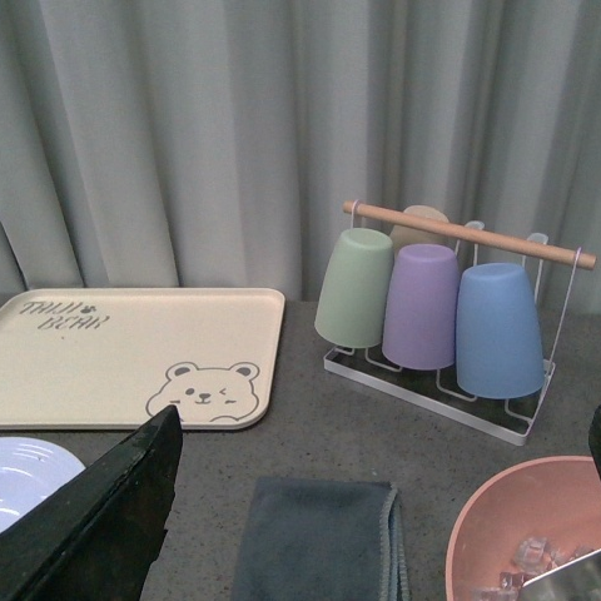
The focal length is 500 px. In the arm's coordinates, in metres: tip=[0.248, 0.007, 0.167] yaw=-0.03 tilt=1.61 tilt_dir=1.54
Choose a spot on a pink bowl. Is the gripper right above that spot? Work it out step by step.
Pink bowl: pixel (535, 532)
Going straight down, the gripper lands: below the picture
Gap right in the picture ≈ 0.126 m
Gap up in the picture ≈ 0.150 m
Picture right, in the arm's axes = (cos(yaw), sin(yaw)) = (cos(-0.03), sin(-0.03)) = (1.000, -0.030)
Picture up, in the arm's axes = (-sin(yaw), cos(yaw)) = (0.030, 1.000)
Move = gap right × picture right + gap up × picture up = 0.126 × (1.000, -0.030) + 0.150 × (0.030, 1.000) = (0.131, 0.146) m
New position = tip + move = (0.248, 0.007) + (0.131, 0.146) = (0.379, 0.153) m
Length of the move = √(0.131² + 0.146²) = 0.196 m
Lined up (within 0.02 m)? 0.196 ≥ 0.02, so no
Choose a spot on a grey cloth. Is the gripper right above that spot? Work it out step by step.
Grey cloth: pixel (316, 540)
Going straight down, the gripper lands: below the picture
Gap right in the picture ≈ -0.026 m
Gap up in the picture ≈ 0.172 m
Picture right, in the arm's axes = (cos(yaw), sin(yaw)) = (cos(-0.03), sin(-0.03)) = (1.000, -0.030)
Picture up, in the arm's axes = (-sin(yaw), cos(yaw)) = (0.030, 1.000)
Move = gap right × picture right + gap up × picture up = -0.026 × (1.000, -0.030) + 0.172 × (0.030, 1.000) = (-0.021, 0.173) m
New position = tip + move = (0.248, 0.007) + (-0.021, 0.173) = (0.227, 0.180) m
Length of the move = √((-0.021)² + 0.173²) = 0.174 m
Lined up (within 0.02 m)? 0.174 ≥ 0.02, so no
